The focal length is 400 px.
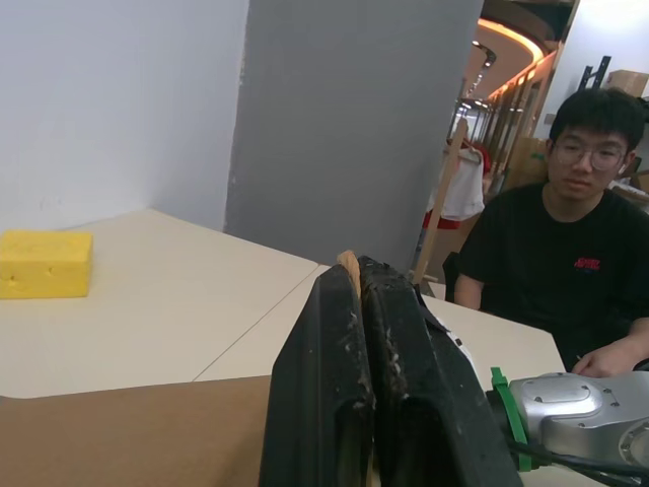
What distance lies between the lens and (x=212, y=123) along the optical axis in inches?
36.57

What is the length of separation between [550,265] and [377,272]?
0.968 meters

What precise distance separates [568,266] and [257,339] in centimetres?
77.6

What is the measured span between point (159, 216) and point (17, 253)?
323 mm

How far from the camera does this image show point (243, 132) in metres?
1.021

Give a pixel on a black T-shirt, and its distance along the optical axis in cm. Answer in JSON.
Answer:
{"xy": [578, 264], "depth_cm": 90.4}

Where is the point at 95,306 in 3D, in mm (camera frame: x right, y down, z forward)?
(-266, 70, 451)

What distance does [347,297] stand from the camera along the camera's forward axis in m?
0.074

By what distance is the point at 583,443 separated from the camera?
25.9cm

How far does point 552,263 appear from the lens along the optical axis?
912 mm

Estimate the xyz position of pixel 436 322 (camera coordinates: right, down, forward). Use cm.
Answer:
(1.9, 1.4, 7.1)

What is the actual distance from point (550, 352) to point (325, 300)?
67.1 cm

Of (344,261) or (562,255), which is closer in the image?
(344,261)

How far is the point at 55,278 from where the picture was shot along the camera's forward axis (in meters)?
0.448

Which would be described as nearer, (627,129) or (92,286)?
(92,286)

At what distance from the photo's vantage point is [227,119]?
0.986 m

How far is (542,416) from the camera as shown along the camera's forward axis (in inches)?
10.65

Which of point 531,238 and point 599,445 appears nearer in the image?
point 599,445
